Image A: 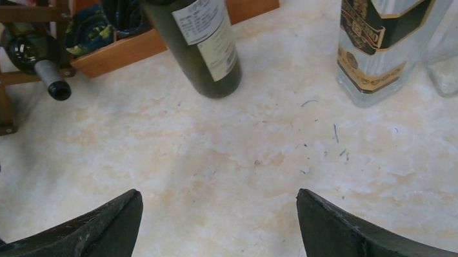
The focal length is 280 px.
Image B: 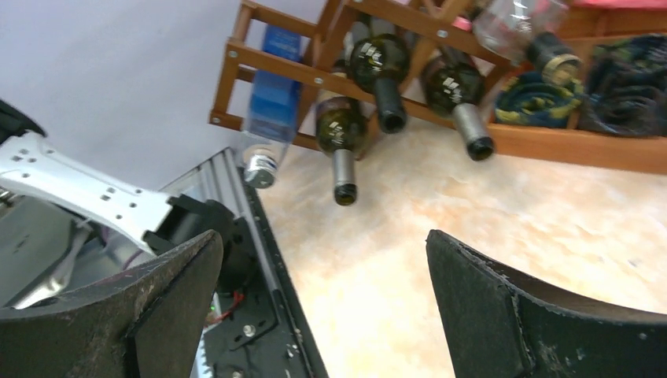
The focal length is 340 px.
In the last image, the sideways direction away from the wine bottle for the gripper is left.
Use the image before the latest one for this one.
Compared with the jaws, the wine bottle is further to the left in the image.
